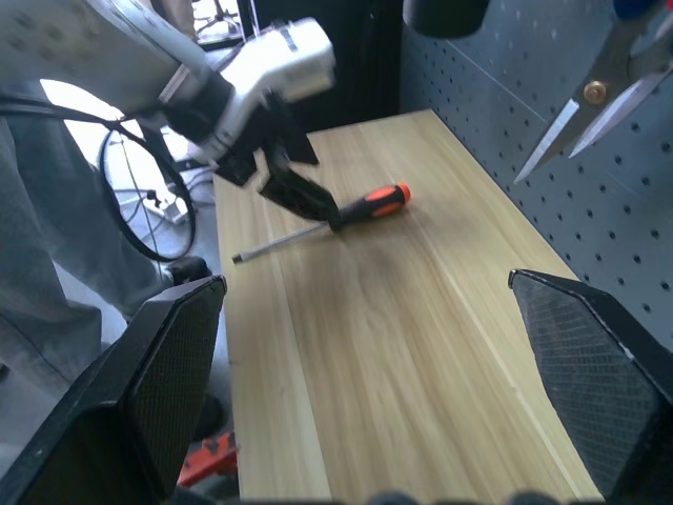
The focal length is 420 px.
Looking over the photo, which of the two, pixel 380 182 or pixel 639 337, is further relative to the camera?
pixel 380 182

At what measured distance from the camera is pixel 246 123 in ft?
0.865

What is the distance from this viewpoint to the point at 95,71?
216mm

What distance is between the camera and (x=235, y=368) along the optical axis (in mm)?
312

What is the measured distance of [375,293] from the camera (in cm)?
34.7

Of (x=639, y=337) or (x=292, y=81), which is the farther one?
(x=292, y=81)

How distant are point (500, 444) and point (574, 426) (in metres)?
0.204

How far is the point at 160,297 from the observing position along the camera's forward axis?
0.084 meters

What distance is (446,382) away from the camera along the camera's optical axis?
0.286 m

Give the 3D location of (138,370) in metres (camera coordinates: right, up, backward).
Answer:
(-0.030, -0.018, -0.064)

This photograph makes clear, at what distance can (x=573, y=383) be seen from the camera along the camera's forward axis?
0.078 meters

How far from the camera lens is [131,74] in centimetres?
22.6

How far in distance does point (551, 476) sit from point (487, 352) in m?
0.084

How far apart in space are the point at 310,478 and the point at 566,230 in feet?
0.889

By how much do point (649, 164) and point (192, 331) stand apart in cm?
28.3

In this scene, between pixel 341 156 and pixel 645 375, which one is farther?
pixel 341 156

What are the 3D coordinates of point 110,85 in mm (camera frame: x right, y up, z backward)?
(-121, 92, -226)

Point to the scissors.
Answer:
(590, 99)
